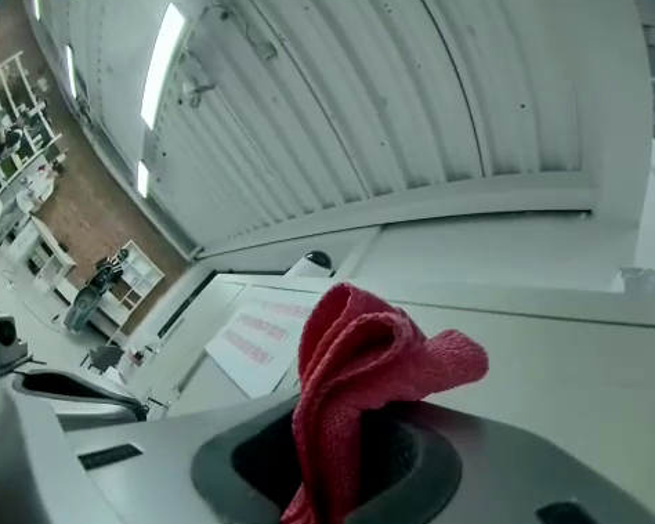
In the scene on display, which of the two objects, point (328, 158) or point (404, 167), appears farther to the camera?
point (328, 158)

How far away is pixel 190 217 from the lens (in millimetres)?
3605

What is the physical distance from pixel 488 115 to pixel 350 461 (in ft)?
3.996

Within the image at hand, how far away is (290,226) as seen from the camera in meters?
1.939

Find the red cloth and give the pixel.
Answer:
(355, 360)

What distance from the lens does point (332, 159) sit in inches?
52.85

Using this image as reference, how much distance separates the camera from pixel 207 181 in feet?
7.742

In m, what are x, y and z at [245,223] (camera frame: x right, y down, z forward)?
(-1.060, -0.512, 2.604)

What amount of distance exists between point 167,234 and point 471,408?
5.409 metres

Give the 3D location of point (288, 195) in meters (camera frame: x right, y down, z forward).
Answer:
(-0.350, -0.595, 1.824)

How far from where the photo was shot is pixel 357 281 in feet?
0.847

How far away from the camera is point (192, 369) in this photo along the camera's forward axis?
0.294m

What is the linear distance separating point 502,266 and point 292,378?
83.3 centimetres

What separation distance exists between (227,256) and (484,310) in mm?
3373

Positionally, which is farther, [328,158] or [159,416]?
[328,158]

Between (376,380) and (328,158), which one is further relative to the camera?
(328,158)

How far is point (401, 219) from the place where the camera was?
1.161 m

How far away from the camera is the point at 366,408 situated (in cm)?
6.7
